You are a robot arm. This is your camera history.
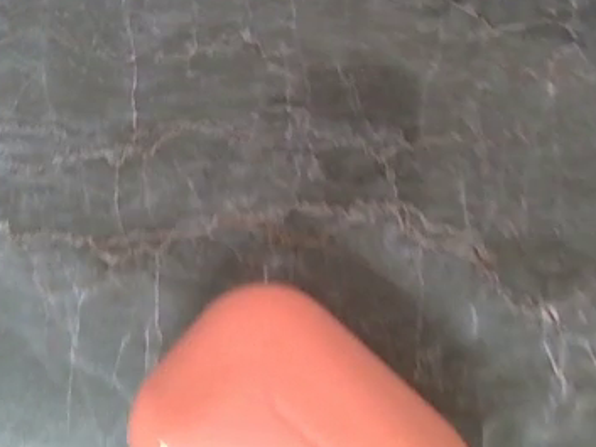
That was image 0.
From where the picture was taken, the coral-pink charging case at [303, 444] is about 110 mm away.
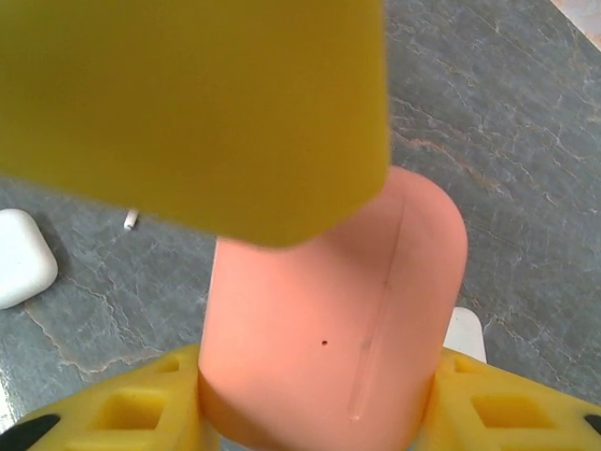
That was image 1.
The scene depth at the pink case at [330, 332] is 69 mm.
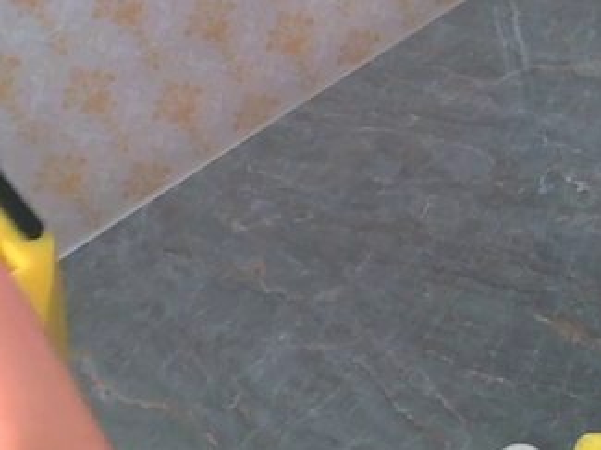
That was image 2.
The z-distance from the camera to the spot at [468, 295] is 477 mm.
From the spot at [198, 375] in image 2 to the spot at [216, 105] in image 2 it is 357 mm.
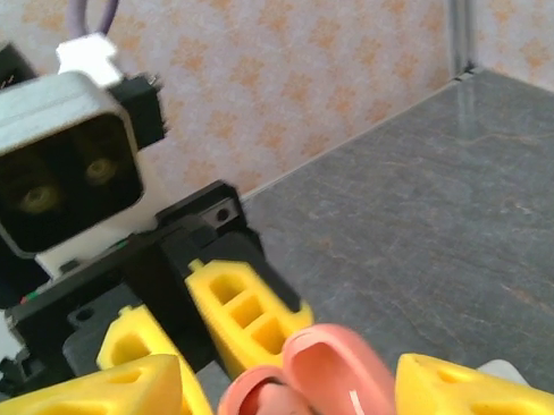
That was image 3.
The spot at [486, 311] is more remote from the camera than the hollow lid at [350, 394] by 345 mm.
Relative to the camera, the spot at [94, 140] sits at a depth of 120 mm.
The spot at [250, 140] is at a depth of 768 mm.
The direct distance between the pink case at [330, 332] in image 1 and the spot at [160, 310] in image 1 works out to 234 mm.
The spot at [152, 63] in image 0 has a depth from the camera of 124 mm.
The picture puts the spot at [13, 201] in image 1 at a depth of 293 mm.
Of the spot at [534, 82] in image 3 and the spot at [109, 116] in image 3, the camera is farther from the spot at [534, 82] in image 3.
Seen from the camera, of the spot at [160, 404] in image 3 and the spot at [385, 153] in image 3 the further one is the spot at [385, 153] in image 3.
